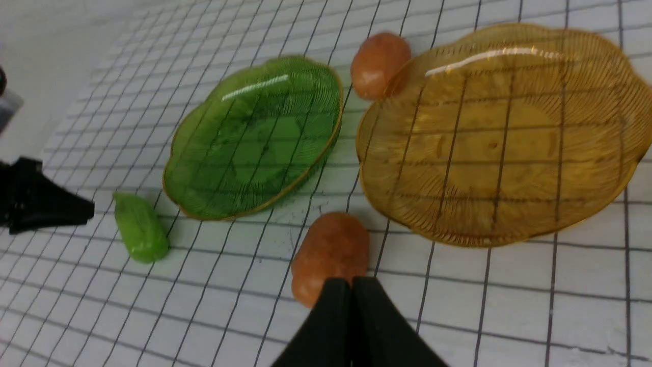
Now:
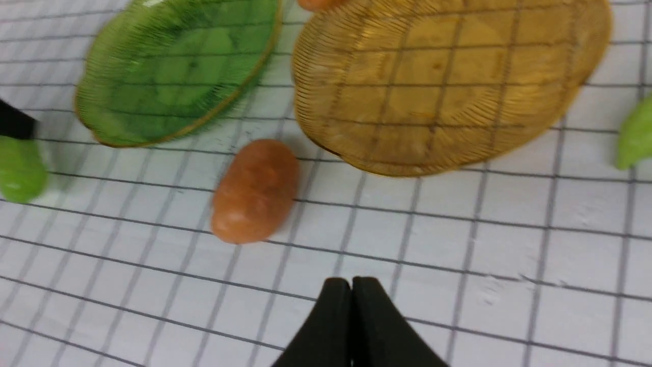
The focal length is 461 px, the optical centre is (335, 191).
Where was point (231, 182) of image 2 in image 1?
[310, 250]
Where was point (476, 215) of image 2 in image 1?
[552, 286]
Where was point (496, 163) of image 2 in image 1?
[565, 235]
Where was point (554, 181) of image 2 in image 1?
[627, 253]
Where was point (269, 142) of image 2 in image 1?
[340, 215]
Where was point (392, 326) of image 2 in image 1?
on the gripper
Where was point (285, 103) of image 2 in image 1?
[352, 180]
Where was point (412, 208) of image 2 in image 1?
[486, 278]
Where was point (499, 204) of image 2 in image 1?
[572, 278]
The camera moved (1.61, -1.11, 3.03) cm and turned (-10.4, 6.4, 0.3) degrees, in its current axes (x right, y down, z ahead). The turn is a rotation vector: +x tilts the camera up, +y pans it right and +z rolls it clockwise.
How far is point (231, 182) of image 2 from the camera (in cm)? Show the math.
In image 1: (310, 250)
Lens distortion: small
Corrected for the turn = (310, 250) rotated by (10.4, -6.4, -0.3) degrees = (258, 166)
Shift in x = 258 - 231 = 27 px
Pixels from centre = 258 - 335 = -77 px
Depth = (focal length * move right - pixels from centre * move ahead) / shift = (461 * 1.61 - (-77) * 3.03) / 27 = (742.21 - (-233.31)) / 27 = 975.52 / 27 = 36.1 cm
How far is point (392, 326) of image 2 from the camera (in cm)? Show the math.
In image 1: it moves with the camera, so can't triangulate
Depth: about 8.9 cm
